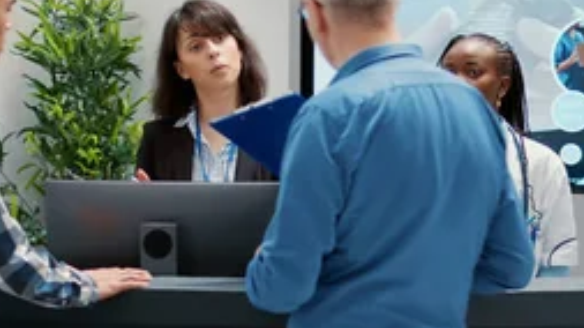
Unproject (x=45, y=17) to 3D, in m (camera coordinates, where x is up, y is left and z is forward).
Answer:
(0.48, 0.81, 5.96)

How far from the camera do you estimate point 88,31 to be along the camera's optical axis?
596 cm

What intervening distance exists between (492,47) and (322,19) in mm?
1330

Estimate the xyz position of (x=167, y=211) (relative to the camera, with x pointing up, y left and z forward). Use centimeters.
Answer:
(-9, 23, 343)

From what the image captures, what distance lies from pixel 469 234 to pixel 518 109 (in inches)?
58.1

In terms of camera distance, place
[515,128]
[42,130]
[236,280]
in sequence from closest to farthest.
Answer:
1. [236,280]
2. [515,128]
3. [42,130]

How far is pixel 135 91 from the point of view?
20.6ft

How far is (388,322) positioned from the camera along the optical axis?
2981 millimetres

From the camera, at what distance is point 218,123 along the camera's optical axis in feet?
10.5

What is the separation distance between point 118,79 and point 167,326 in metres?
2.75

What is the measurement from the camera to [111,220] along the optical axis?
11.3ft

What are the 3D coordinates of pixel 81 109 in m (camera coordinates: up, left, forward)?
(0.18, 0.69, 5.98)

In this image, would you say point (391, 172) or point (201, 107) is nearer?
point (391, 172)

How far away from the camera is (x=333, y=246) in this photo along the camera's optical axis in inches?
117

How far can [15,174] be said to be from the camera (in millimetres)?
6156

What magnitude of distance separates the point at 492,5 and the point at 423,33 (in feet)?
0.91

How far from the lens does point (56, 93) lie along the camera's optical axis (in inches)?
235

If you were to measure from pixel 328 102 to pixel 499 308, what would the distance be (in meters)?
0.66

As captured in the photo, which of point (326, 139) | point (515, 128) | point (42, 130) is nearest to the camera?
point (326, 139)

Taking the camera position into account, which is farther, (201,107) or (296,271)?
(201,107)

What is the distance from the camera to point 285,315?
11.0ft

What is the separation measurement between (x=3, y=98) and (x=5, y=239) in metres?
3.15
